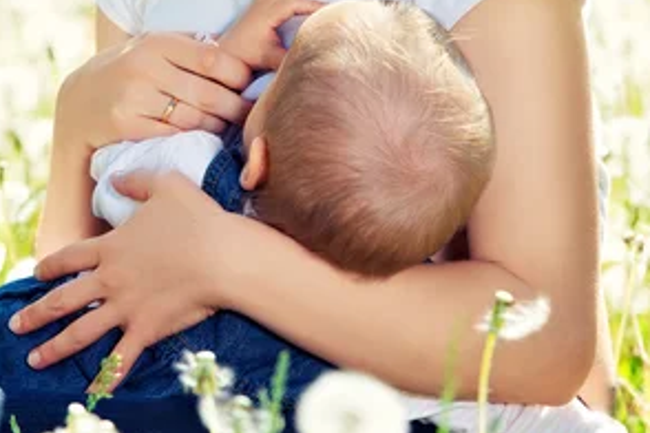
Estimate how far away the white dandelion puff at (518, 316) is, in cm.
150.5
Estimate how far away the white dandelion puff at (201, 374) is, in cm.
147.1
